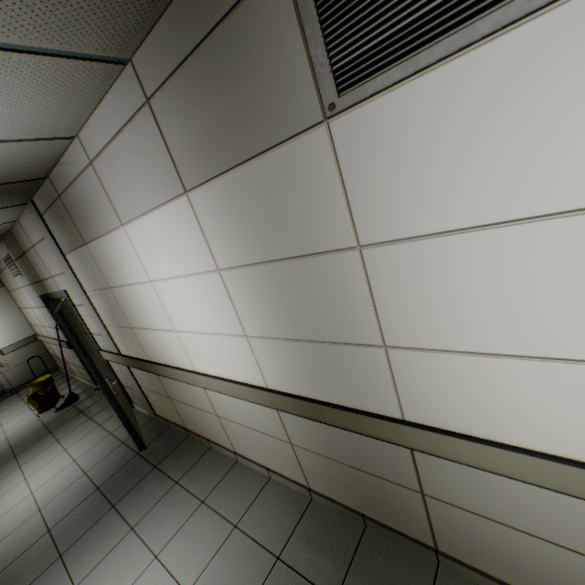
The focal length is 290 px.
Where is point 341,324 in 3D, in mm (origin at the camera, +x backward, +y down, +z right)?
(-1492, 166, 249)

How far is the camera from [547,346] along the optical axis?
1.00m

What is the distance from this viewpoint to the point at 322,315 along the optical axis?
154 centimetres

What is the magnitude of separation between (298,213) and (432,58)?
2.31 feet

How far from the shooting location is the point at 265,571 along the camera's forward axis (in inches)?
83.4

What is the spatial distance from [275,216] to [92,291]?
10.6ft

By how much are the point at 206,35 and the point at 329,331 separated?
1.44 metres

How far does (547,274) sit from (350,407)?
3.90 ft

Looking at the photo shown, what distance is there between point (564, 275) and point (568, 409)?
0.52 metres

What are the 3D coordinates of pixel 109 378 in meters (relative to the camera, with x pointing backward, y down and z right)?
(-3.93, 1.16, -2.46)

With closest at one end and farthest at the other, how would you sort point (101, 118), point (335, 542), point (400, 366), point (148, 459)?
point (400, 366), point (101, 118), point (335, 542), point (148, 459)

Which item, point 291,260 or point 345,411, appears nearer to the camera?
point 291,260

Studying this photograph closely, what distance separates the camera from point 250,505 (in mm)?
2625

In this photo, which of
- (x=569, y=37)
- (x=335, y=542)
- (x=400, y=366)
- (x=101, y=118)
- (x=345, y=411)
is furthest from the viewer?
(x=335, y=542)

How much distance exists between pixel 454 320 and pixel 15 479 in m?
6.02

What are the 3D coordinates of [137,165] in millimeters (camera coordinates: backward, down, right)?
(-1918, -830, -1016)

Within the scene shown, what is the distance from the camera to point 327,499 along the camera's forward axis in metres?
2.36

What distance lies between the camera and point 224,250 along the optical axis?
1.78 metres

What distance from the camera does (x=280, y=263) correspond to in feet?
5.10

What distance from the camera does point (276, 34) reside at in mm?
1066

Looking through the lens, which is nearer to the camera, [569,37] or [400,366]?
[569,37]

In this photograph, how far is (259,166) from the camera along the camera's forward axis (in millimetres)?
1363

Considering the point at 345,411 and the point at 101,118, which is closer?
the point at 345,411
